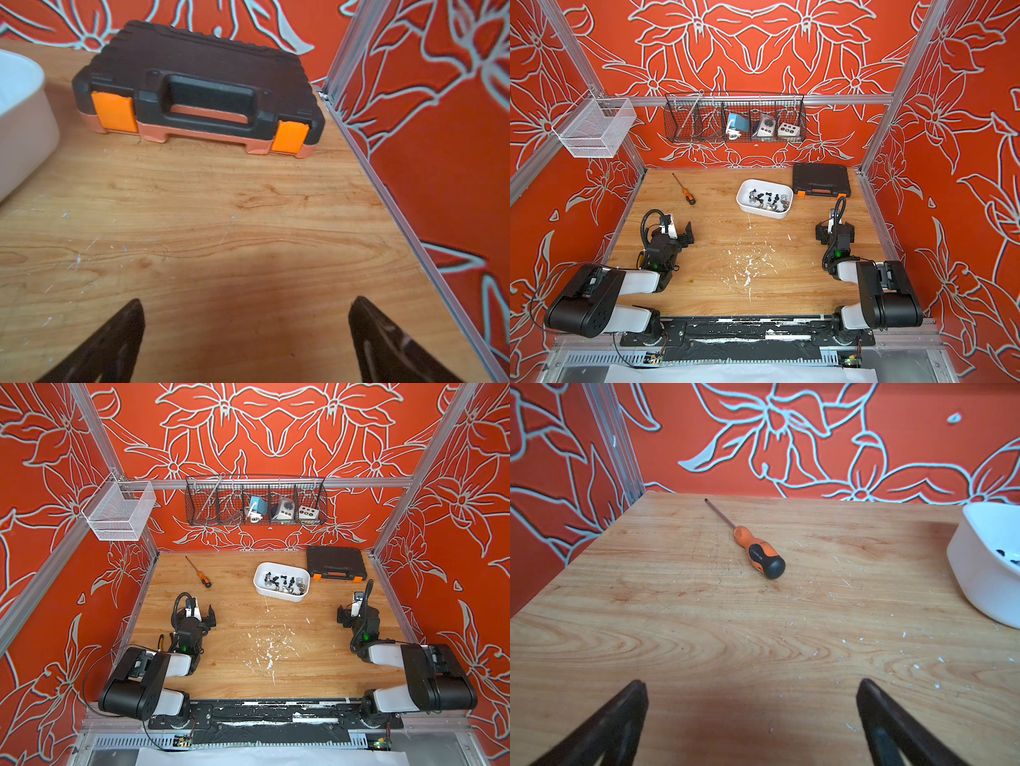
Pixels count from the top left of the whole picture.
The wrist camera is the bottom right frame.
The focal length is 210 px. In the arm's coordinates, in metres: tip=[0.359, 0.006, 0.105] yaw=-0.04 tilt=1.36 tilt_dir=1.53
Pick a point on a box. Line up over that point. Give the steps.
Box: at (987, 584)
Where the gripper would land: (752, 750)
Error right in the picture ≈ 0.243 m
Error up in the picture ≈ 0.118 m
Picture right, in the arm's axes = (cos(yaw), sin(yaw)) = (cos(-0.04), sin(-0.04)) = (0.999, -0.040)
Picture up, in the arm's axes = (-sin(yaw), cos(yaw)) = (0.040, 0.999)
Move = error right × picture right + error up × picture up = 0.243 × (0.999, -0.040) + 0.118 × (0.040, 0.999) = (0.247, 0.108) m
Target = tip + move = (0.359, 0.006) + (0.247, 0.108) = (0.606, 0.114) m
Distance to move = √(0.247² + 0.108²) = 0.270 m
Already lined up (within 0.02 m)? 0.270 ≥ 0.02, so no
